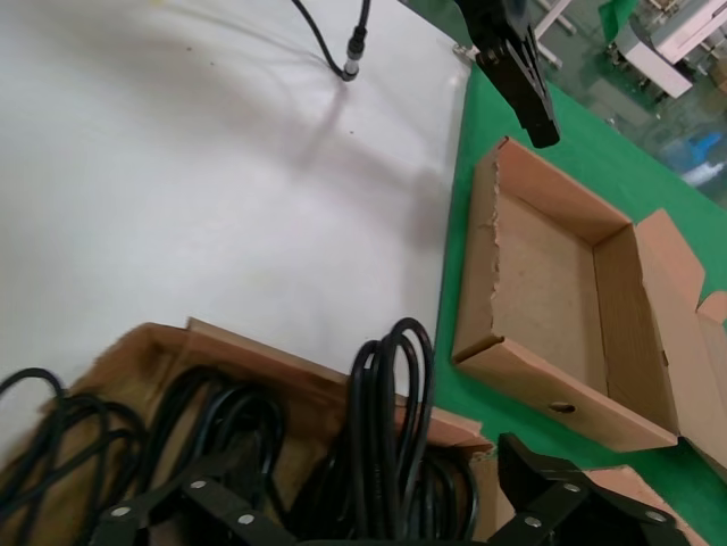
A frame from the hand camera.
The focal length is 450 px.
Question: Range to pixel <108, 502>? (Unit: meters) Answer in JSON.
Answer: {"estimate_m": 0.203}

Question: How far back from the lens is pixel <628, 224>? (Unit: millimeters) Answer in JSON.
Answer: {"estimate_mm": 478}

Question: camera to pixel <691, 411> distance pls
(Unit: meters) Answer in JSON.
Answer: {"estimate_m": 0.369}

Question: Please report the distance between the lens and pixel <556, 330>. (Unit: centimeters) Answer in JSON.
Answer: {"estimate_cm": 40.9}

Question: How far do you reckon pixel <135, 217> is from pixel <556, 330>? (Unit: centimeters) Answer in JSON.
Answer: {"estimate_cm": 35.9}

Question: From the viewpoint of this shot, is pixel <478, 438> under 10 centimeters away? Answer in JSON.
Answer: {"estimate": false}

